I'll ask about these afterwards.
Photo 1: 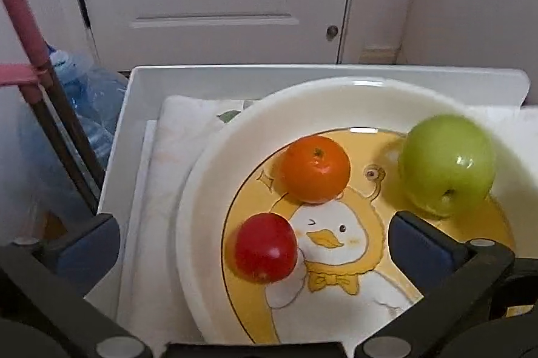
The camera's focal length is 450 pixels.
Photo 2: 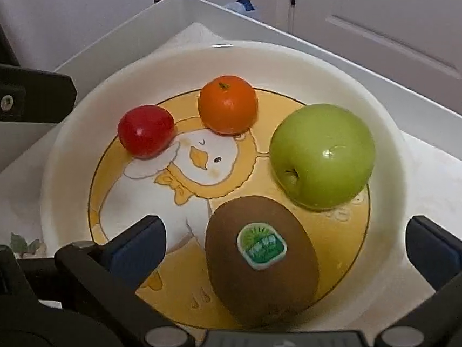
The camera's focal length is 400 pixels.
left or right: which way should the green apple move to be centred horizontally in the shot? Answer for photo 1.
left

